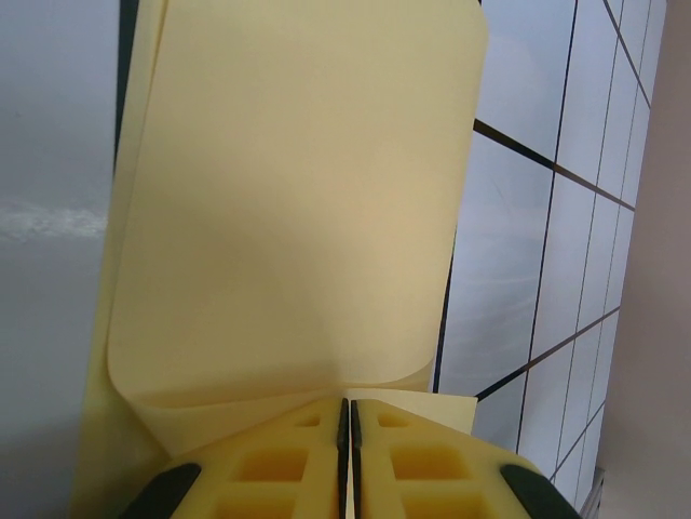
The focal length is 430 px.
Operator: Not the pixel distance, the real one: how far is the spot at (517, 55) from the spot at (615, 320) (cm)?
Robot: 37.3cm
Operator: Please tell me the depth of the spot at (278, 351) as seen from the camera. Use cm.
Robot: 8.4cm
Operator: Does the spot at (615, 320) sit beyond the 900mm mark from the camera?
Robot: no
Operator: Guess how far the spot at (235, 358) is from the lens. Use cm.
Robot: 7.7cm
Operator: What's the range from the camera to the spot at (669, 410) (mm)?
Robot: 464mm
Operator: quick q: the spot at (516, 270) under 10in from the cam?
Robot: yes
